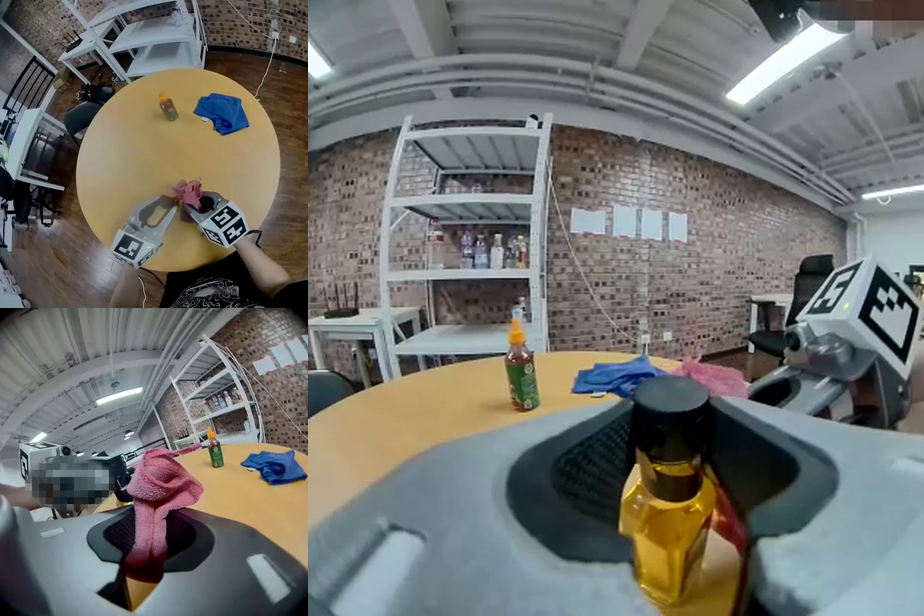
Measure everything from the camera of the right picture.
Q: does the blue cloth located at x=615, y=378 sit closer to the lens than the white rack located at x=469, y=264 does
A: Yes
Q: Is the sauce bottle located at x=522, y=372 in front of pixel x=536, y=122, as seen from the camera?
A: Yes
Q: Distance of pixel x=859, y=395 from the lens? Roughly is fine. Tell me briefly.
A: The camera is 8 cm from pixel x=859, y=395.
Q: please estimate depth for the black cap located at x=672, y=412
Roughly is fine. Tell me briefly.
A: I'd say 8 cm.
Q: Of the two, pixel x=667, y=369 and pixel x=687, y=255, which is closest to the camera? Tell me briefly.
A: Pixel x=667, y=369 is nearer.
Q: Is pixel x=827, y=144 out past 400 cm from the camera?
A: No
